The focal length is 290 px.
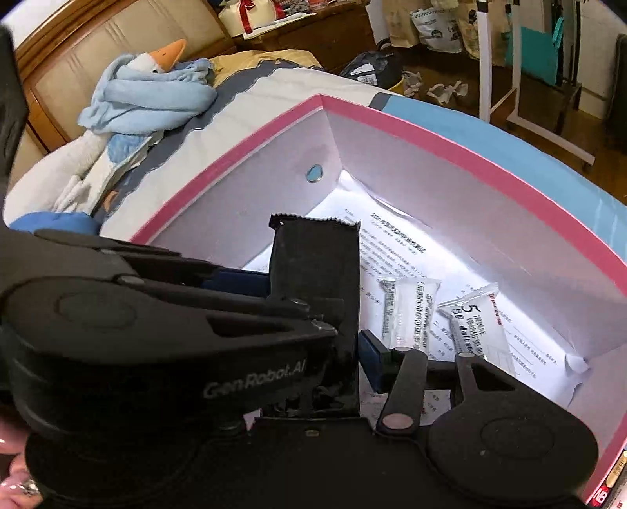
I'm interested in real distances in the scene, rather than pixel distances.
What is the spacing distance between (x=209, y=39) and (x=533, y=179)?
3.261ft

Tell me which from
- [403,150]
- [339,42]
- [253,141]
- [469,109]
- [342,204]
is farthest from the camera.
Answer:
[469,109]

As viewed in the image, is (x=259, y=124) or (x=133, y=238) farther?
(x=259, y=124)

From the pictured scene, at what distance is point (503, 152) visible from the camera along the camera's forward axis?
0.256 m

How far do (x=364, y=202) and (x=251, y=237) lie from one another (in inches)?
4.36

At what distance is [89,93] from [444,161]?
1.005 m

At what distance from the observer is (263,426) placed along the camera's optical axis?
5.9 centimetres

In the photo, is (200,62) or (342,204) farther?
(200,62)

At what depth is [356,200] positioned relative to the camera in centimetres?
27.3

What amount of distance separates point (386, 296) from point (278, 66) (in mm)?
674

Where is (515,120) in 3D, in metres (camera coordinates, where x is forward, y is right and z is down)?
(0.756, 0.749, -0.549)

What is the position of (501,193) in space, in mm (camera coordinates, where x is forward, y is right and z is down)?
(132, 105, -43)

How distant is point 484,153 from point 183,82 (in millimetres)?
629

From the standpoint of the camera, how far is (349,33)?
73.9 centimetres

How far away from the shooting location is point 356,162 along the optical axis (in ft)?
0.803

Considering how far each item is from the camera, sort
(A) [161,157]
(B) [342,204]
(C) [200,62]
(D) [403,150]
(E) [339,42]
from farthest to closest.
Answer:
(E) [339,42] > (C) [200,62] > (A) [161,157] > (B) [342,204] > (D) [403,150]

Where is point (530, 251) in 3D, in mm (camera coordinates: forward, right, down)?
(136, 131, -12)

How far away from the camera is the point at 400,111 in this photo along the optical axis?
34.7 cm

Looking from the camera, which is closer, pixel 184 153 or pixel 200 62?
pixel 184 153

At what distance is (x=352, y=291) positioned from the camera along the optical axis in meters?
0.158

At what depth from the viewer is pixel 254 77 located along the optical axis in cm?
57.6

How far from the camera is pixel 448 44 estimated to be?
0.888 meters

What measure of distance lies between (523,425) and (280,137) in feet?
0.762
